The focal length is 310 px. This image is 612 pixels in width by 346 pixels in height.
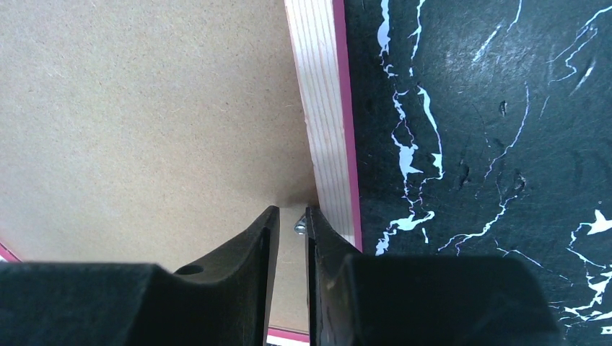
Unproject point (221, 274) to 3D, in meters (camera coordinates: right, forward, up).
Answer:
(-0.019, 0.068, -0.022)

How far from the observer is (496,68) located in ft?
0.346

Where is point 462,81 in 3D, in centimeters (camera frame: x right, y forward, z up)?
(5.6, 11.1, 3.4)

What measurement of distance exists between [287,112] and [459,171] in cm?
7.7

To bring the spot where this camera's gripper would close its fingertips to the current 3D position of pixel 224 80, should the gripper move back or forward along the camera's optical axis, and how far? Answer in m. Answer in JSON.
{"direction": "back", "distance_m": 0.025}

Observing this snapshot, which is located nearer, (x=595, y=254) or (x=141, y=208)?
(x=595, y=254)

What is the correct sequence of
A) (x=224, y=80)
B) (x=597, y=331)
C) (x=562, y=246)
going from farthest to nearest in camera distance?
(x=597, y=331)
(x=562, y=246)
(x=224, y=80)

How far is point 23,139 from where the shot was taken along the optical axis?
0.177 meters

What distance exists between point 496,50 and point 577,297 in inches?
5.65

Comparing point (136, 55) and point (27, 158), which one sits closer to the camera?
point (136, 55)

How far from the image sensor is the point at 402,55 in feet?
0.362

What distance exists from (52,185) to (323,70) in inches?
7.82

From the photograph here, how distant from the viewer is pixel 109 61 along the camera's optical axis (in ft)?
0.431

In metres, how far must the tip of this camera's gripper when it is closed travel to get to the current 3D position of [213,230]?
0.062

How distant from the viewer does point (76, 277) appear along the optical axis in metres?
0.033

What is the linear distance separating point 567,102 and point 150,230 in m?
0.224

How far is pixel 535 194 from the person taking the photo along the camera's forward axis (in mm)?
131

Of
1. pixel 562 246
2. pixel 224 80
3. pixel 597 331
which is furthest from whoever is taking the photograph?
pixel 597 331

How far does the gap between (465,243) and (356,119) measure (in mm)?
87

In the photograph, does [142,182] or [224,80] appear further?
[142,182]

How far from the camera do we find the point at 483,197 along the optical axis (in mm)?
138

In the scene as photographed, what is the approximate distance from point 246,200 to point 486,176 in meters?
0.113

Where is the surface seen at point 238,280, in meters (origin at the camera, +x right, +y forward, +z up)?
(-0.015, 0.071, -0.024)

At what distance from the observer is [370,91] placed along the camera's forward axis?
0.398 feet

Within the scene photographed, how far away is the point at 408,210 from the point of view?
154mm

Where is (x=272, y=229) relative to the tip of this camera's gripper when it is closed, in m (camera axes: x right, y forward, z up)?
(-0.006, -0.018, -0.005)

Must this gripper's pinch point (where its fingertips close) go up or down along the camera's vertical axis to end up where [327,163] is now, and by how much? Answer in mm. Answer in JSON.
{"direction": "up", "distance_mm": 23}
